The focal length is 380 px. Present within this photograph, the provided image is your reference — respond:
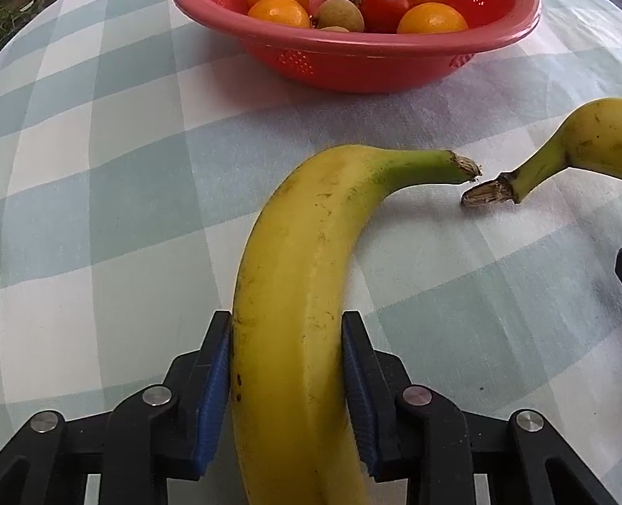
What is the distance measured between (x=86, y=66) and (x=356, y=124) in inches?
7.48

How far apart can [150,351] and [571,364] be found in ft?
0.545

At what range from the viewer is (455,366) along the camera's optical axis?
0.128 m

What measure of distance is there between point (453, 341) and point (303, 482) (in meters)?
0.074

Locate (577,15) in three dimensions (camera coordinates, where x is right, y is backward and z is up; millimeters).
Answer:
(238, -222, 198)

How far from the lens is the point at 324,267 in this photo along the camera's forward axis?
11.1cm

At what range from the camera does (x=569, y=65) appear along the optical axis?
19.1cm

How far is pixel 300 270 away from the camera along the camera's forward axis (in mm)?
108

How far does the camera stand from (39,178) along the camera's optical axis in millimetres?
166

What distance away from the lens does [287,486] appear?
9.0 centimetres

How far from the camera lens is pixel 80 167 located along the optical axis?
16.8 cm

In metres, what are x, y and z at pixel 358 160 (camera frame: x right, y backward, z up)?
(0.017, -0.130, 0.032)

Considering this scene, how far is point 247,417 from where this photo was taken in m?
0.097

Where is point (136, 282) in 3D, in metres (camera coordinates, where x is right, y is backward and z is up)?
(-0.070, -0.144, -0.013)

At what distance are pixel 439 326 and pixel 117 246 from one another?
0.135m

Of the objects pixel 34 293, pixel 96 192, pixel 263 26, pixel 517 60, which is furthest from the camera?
pixel 517 60

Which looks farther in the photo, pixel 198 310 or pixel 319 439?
pixel 198 310

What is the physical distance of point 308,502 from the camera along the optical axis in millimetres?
89

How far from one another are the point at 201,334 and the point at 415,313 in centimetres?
7.9

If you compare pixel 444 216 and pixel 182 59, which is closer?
pixel 444 216

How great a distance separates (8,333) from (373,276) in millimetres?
164

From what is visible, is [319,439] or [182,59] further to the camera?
[182,59]

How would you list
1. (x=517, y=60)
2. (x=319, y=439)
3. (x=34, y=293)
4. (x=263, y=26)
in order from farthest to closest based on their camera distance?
(x=517, y=60), (x=34, y=293), (x=263, y=26), (x=319, y=439)
